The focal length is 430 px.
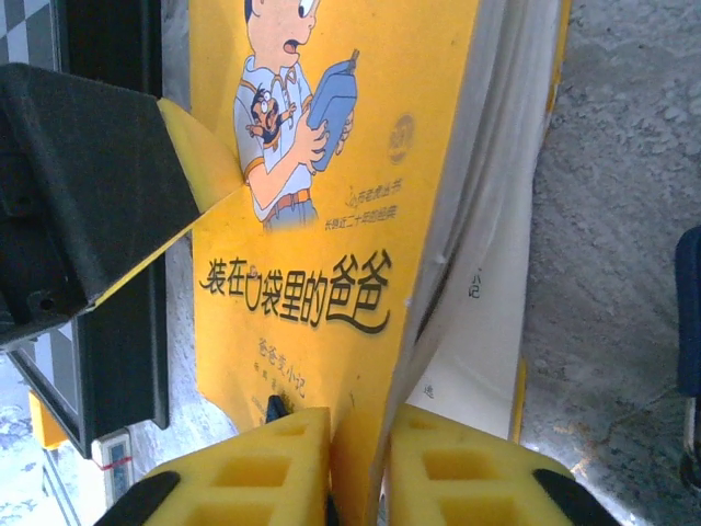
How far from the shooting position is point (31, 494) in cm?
48.3

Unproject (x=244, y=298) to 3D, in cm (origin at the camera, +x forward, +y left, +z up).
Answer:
(14.6, 3.7, -1.2)

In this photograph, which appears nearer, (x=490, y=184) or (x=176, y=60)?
(x=490, y=184)

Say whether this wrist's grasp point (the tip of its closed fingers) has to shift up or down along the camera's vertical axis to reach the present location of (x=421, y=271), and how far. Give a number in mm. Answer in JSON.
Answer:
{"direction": "up", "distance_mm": 34}

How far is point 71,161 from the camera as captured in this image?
0.345 feet

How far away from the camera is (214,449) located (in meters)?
0.071

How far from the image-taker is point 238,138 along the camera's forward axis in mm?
152

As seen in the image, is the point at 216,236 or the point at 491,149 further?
the point at 216,236

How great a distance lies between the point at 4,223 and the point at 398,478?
10.8 cm

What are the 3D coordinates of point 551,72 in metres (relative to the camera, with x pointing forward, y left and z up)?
(0.089, -0.042, 0.040)

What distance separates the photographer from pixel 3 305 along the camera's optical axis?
3.85 inches

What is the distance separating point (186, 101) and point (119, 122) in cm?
9.1

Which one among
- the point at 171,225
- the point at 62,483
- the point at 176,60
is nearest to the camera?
the point at 171,225

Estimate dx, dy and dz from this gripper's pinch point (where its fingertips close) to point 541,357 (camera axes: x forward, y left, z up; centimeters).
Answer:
(0.9, -4.4, 1.3)

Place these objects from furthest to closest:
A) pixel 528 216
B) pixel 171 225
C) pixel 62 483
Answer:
pixel 62 483 > pixel 171 225 > pixel 528 216

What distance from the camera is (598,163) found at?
0.090 meters

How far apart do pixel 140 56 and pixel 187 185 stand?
121 millimetres

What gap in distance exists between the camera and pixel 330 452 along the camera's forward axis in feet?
0.289

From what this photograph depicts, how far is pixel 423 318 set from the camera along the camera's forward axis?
0.087 meters

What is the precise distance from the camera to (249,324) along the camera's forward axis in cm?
14.3

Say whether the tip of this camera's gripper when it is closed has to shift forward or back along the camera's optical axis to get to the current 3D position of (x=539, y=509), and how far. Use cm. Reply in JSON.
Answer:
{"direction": "back", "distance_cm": 3.9}

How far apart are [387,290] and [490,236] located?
30 millimetres

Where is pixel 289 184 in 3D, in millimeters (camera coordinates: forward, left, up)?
(125, 18, 23)

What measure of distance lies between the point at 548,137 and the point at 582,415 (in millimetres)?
64

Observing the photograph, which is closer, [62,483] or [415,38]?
[415,38]

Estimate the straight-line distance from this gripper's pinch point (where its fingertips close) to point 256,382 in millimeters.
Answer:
55

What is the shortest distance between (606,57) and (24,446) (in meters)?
0.594
